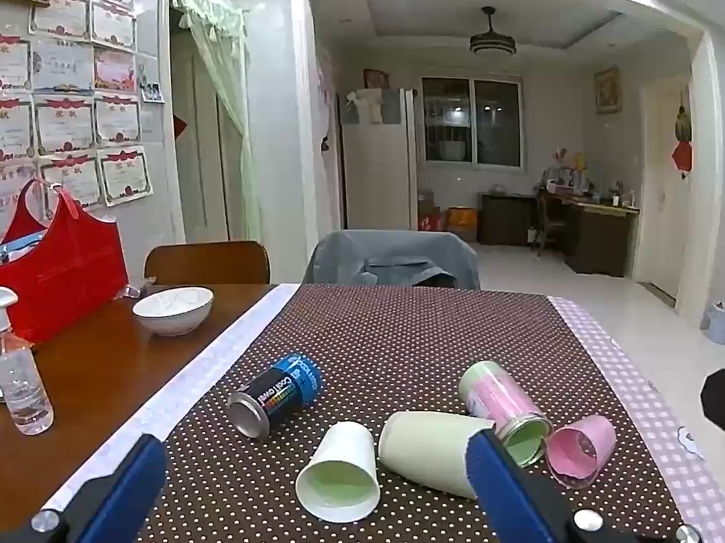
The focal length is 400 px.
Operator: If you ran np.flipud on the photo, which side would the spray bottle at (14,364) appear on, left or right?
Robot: left
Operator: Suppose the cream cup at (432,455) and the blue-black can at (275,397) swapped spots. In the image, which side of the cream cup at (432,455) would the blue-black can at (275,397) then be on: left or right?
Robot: right
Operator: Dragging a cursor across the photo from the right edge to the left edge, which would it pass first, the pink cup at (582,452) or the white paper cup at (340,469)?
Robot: the pink cup
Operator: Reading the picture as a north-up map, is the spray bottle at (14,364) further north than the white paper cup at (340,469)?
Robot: yes
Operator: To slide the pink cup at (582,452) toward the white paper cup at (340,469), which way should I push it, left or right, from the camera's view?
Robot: left
